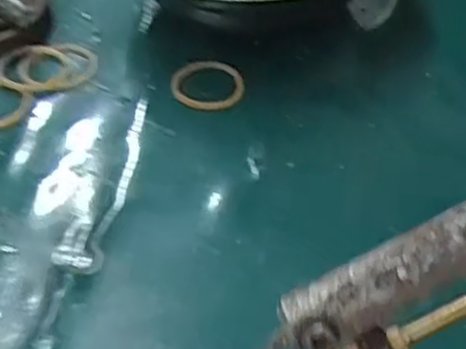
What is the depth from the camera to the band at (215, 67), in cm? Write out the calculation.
Edge pixels: (170, 86), (244, 86)
Physical size parallel to the image plane ≈ 3.0 cm
Size in the image = 244 − 170 = 74 px
Focal length ≈ 740 px
Distance from the camera = focal length × physical size ÷ size in the image = 740 × 3.0 ÷ 74 = 30.0 cm
